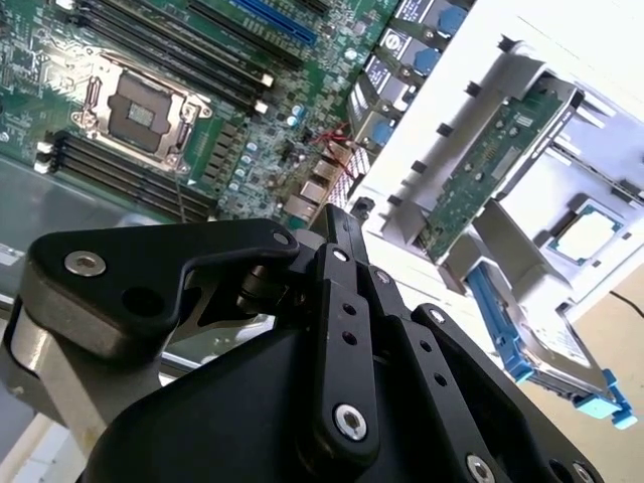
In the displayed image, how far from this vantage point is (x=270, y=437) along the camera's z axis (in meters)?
0.062

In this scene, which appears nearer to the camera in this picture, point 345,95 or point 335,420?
point 335,420

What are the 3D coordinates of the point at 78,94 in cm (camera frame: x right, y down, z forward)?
(-19.4, -11.8, 31.6)

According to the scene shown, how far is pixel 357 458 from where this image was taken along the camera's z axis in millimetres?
57

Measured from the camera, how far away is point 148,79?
0.308 m

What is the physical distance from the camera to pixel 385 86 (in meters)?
0.314

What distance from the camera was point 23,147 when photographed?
33.9cm

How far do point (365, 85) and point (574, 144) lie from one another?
8.39 inches

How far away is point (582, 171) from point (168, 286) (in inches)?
15.85

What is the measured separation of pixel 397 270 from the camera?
432 millimetres

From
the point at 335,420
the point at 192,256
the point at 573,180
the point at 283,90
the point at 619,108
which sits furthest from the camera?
the point at 573,180

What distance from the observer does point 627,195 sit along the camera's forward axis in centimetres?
35.3

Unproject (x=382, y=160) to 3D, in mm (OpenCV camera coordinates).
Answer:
(29, -38, 190)

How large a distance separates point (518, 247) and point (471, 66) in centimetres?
18.1

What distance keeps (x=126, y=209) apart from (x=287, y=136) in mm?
167

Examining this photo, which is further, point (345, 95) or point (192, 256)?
point (345, 95)

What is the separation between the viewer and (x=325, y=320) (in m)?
0.082

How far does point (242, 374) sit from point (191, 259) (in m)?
0.028

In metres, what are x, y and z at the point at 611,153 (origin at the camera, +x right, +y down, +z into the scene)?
(0.262, -0.079, 0.355)

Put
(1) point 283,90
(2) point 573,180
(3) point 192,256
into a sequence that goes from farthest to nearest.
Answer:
(2) point 573,180 > (1) point 283,90 > (3) point 192,256

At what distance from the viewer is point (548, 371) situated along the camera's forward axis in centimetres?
29.3

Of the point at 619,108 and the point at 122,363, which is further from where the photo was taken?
the point at 619,108

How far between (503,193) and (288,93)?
18.4cm
